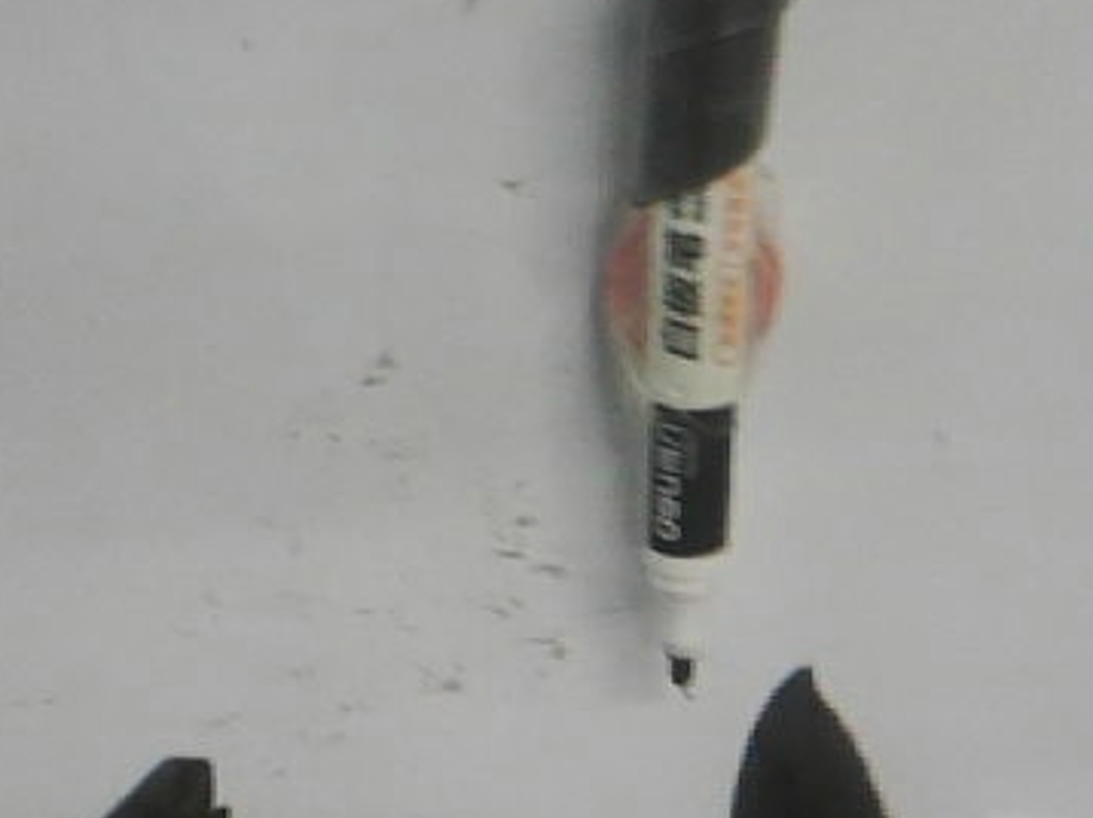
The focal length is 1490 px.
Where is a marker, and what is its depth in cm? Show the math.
Pixel: (691, 267)
Edge pixels: (608, 260), (781, 281)
Apparent size = √((781 - 608)² + (281 - 260)²) = 174 px
Physical size ≈ 2.9 cm
Depth = focal length · physical size / apparent size = 1490 · 2.9 / 174 = 24.8 cm
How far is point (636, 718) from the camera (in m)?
0.30
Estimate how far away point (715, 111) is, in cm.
22.3
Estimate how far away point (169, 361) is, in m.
0.27
